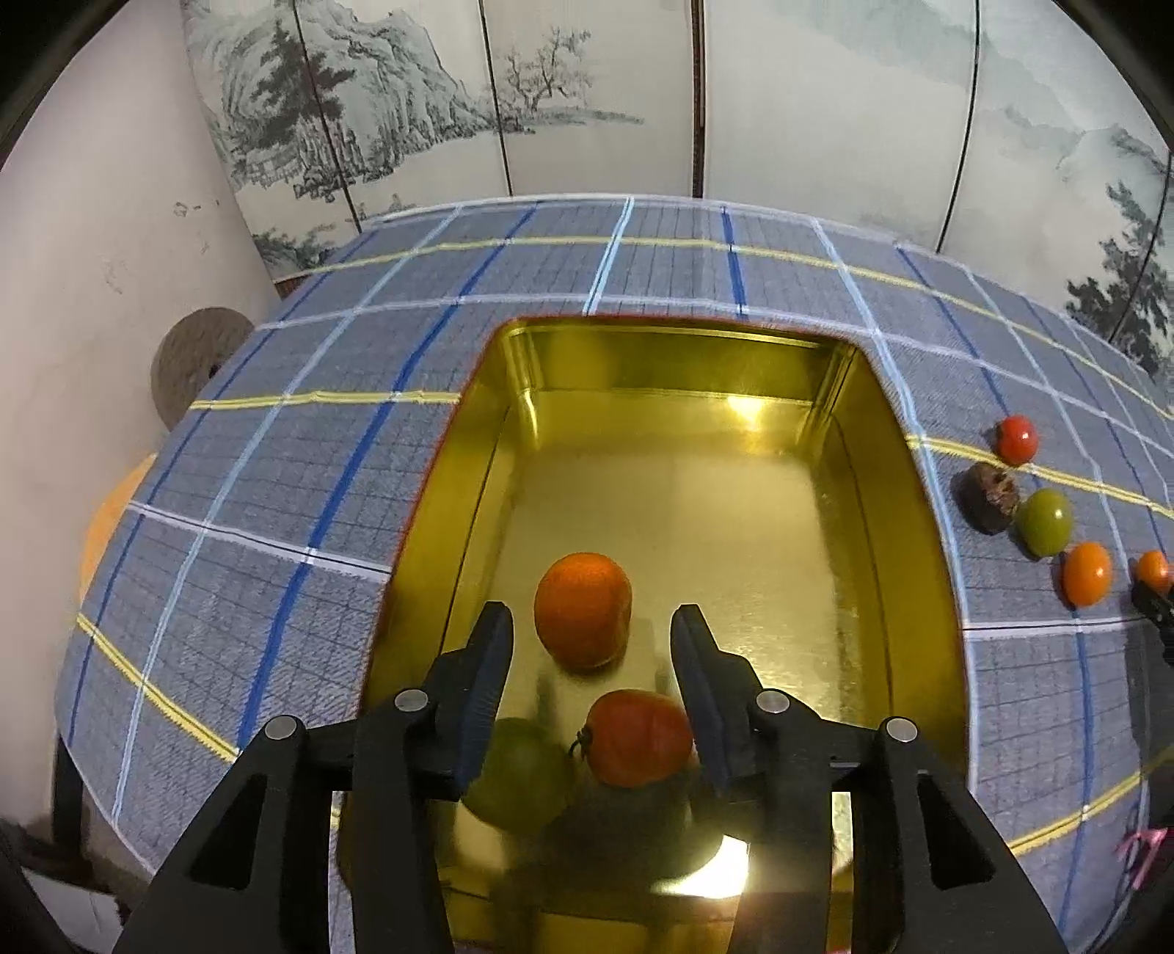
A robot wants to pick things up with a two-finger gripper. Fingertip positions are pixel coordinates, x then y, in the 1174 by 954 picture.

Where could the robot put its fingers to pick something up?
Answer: [[514, 641], [660, 605]]

